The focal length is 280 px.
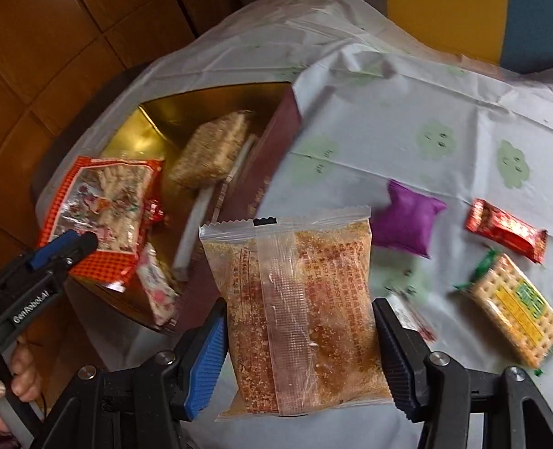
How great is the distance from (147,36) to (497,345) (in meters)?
1.340

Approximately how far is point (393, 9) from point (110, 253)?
94.6 cm

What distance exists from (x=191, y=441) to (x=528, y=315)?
288 millimetres

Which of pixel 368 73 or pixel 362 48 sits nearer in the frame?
pixel 368 73

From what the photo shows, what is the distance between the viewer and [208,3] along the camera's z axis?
3.342 feet

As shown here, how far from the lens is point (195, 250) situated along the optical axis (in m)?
0.238

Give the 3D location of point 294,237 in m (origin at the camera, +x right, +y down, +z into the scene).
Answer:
(0.007, 0.005, 0.109)

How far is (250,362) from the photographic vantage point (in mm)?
93

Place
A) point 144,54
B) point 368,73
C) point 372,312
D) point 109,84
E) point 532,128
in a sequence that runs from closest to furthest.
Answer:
point 372,312 → point 532,128 → point 368,73 → point 109,84 → point 144,54

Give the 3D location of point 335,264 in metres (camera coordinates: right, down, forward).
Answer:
(0.022, 0.015, 0.104)

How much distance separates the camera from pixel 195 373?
7.3 cm

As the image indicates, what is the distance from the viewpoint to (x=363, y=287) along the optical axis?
100 mm

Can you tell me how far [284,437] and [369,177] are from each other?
236 millimetres

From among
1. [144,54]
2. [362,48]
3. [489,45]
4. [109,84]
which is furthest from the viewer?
[144,54]

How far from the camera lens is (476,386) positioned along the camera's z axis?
58 millimetres

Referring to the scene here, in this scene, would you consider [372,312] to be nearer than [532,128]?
Yes

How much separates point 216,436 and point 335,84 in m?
0.408

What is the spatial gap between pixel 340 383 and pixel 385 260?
14.1cm

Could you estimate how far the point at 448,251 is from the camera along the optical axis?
7.80 inches

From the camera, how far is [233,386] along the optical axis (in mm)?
193

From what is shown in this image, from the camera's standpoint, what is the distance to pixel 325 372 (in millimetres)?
89

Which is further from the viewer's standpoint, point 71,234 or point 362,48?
point 362,48

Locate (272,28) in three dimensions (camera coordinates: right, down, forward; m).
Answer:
(-0.018, -0.415, 0.488)
